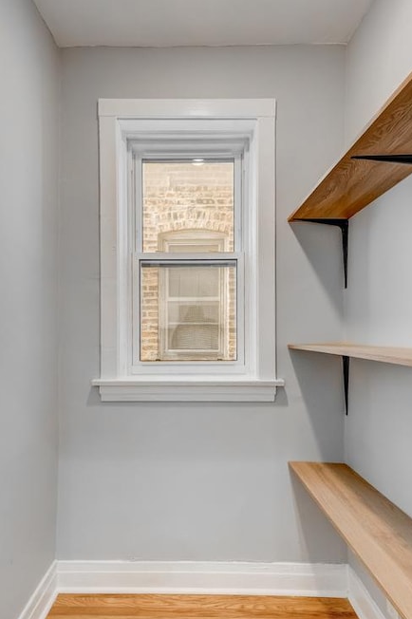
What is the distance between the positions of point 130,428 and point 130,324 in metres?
0.48

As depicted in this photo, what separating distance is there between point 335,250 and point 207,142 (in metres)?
0.78

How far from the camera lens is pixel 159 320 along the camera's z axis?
2416 mm

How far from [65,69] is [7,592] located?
82.6 inches

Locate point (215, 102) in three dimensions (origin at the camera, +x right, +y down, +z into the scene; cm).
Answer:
(4, -91, 229)

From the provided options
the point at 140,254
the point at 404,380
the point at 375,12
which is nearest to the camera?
the point at 404,380

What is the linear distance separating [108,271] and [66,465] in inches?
34.9

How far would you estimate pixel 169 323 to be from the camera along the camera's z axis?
2418 millimetres

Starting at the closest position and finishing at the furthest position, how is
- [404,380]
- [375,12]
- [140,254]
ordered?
1. [404,380]
2. [375,12]
3. [140,254]

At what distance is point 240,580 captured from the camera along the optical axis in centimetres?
219

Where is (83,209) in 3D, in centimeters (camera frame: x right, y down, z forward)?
(-55, -44, 229)

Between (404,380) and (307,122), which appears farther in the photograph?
(307,122)

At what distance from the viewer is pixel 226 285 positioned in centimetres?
243

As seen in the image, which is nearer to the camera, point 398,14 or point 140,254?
point 398,14

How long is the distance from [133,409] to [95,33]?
162 centimetres

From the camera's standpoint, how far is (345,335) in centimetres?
226

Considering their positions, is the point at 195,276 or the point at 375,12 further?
the point at 195,276

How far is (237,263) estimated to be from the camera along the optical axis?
7.92 ft

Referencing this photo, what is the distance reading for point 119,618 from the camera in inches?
77.8

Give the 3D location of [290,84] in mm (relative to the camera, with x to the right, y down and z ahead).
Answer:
(368, -989, 2303)

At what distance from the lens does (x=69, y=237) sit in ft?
7.48

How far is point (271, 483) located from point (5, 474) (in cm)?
115

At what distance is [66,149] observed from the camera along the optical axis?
229 cm
